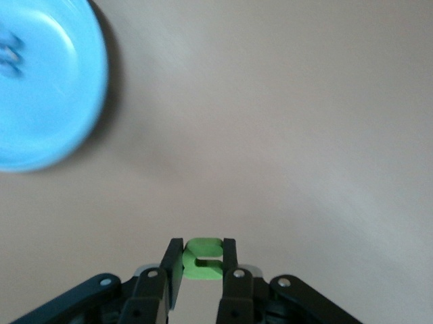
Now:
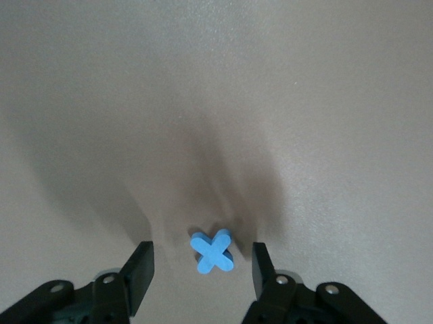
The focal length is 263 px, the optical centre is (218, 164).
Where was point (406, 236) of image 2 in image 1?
[383, 308]
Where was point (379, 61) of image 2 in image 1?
[330, 241]
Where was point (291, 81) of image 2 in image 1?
[293, 265]
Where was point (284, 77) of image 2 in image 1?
[289, 265]
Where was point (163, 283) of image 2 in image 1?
out of view
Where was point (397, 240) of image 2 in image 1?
[380, 312]
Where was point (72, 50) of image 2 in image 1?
[186, 292]
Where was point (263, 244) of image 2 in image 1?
on the gripper
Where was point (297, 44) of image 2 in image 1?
[288, 250]
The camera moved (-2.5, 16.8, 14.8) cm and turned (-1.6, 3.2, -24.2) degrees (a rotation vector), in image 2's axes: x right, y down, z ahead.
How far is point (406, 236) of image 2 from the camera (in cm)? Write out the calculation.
Match in image 1: (383, 308)
Lens distortion: small
With the camera's turn undone = (383, 308) rotated by (1.6, -3.2, 24.2) degrees = (293, 345)
Disparity in x = 293 - 406 = -113 px
Pixels from centre = 293 - 218 = 75 px
Depth = (focal length · move right - pixels from centre · move ahead) / disparity = (263 · (-2.5) - 75 · 14.8) / (-113) = (-657.5 - 1110) / (-113) = -1767.5 / (-113) = 15.6 cm
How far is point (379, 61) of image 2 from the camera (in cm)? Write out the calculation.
Match in image 1: (330, 241)
Lens distortion: small
With the camera's turn undone = (330, 241) rotated by (1.6, -3.2, 24.2) degrees = (274, 267)
Disparity in y = 267 - 61 = 206 px
Pixels from centre = 267 - 164 = 103 px
Depth = (focal length · move down - pixels from centre · move ahead) / disparity = (263 · 16.8 - 103 · 14.8) / 206 = (4418.4 - 1524.4) / 206 = 2894 / 206 = 14.0 cm
